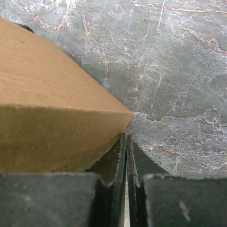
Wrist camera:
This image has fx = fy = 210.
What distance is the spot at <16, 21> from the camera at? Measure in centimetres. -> 21.2 centimetres.
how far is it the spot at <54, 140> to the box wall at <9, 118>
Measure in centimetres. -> 2.5 centimetres.
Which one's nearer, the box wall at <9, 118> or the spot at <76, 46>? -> The box wall at <9, 118>.
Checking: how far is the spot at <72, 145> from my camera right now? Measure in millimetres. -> 95 millimetres.
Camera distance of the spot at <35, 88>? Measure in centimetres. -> 7.5 centimetres.
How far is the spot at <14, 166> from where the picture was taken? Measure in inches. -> 2.7 inches.
